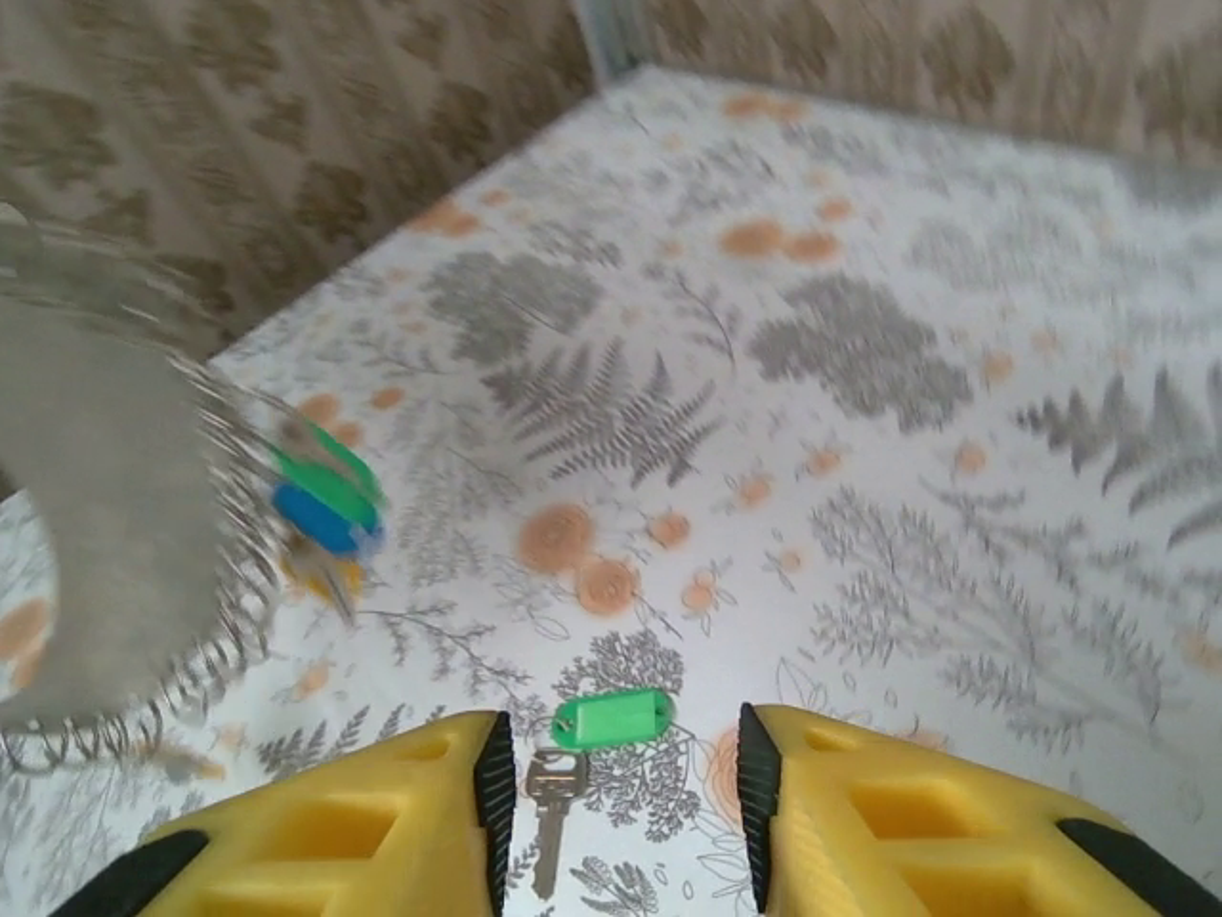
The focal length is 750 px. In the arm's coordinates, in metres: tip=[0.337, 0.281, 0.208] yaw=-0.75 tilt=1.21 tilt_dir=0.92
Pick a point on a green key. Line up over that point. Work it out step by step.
Green key: at (587, 725)
Going straight down, the gripper lands: below the image
Gap right in the image ~ -0.063 m
Gap up in the image ~ 0.088 m
Image right, in the arm's axes = (cos(yaw), sin(yaw)) = (cos(-0.75), sin(-0.75)) = (0.732, -0.682)
Image up, in the arm's axes = (-sin(yaw), cos(yaw)) = (0.682, 0.732)
Move = gap right * image right + gap up * image up = -0.063 * (0.732, -0.682) + 0.088 * (0.682, 0.732) = (0.014, 0.107) m
Goal = tip + move = (0.337, 0.281) + (0.014, 0.107) = (0.351, 0.388) m
Length of the move = sqrt(0.014**2 + 0.107**2) = 0.108 m
Lined up to begin with (within 0.02 m)? 0.108 >= 0.02, so no
